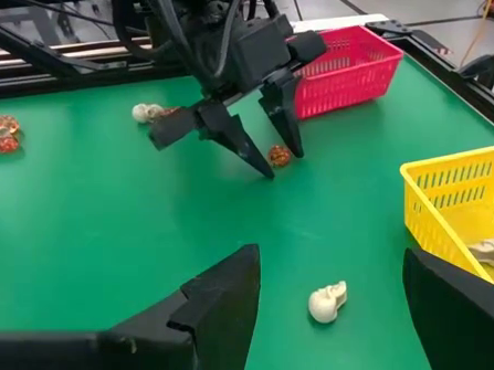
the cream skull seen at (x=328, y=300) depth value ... 24.3 cm
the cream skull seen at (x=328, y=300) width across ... 2.8 cm
